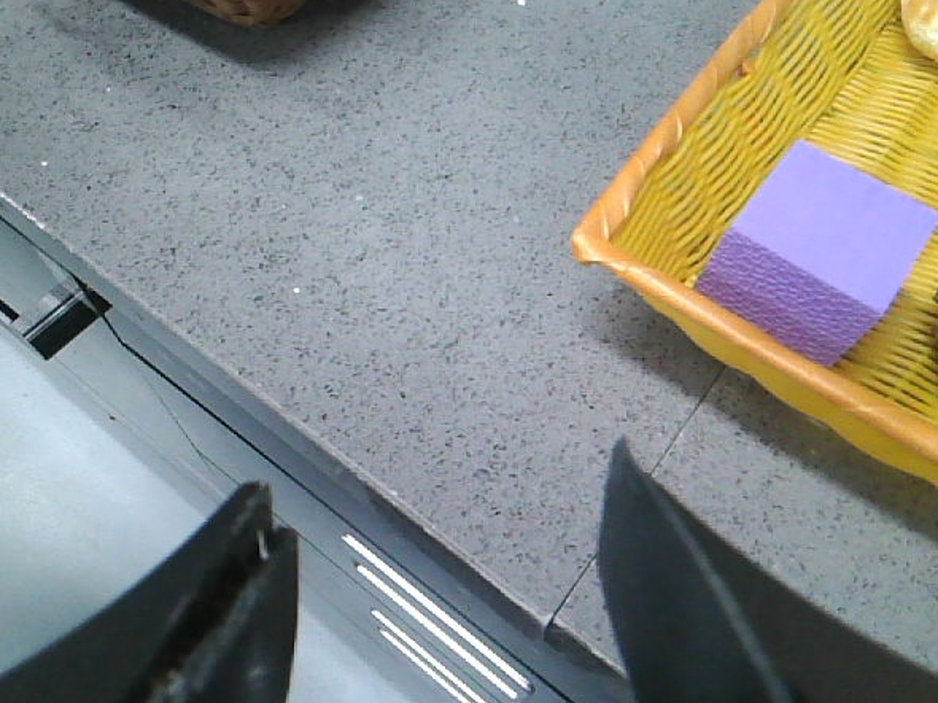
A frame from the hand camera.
With the camera held level facing north, which way from centre lies the purple sponge block at (816, 258), east or west?
=> east
A stop to keep the purple sponge block at (816, 258) from being dragged toward the gripper should go on which side of the purple sponge block at (816, 258), left or right, in the camera's view?
=> left
Is the horizontal gap from the yellow basket at (822, 67) to the left edge bigger than half the image width?
=> yes
